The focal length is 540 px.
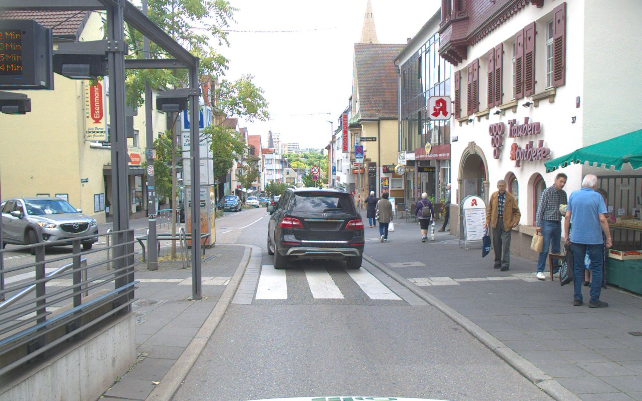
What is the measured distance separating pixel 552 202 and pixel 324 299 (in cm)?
457

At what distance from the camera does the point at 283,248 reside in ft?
35.4

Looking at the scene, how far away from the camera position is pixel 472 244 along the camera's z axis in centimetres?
1593

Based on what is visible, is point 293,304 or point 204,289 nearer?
point 293,304

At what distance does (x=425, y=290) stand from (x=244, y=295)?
297 centimetres

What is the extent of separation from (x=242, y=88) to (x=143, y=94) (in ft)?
7.44

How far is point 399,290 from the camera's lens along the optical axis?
30.4 ft

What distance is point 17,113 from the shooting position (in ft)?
25.7

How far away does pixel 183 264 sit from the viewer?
1209cm

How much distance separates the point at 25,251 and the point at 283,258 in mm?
8337

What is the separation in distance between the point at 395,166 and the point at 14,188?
2708 cm

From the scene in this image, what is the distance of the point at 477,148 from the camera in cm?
1632

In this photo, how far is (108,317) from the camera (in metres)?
4.26

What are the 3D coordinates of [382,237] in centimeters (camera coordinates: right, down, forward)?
(185, 124, 1769)

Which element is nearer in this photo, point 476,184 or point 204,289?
point 204,289

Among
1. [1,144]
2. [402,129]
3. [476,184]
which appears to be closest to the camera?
[476,184]

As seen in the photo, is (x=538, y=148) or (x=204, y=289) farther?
(x=538, y=148)

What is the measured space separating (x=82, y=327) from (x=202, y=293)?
4.19m

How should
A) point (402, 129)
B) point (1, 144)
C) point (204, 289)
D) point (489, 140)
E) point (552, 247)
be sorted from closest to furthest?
point (204, 289)
point (552, 247)
point (489, 140)
point (1, 144)
point (402, 129)

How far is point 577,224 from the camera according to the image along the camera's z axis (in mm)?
7547

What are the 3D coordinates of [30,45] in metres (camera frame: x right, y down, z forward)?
(-2.63, -1.29, 4.79)

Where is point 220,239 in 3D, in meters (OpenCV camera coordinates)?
(-3.82, 1.46, 19.47)

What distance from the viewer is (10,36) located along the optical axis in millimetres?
4766
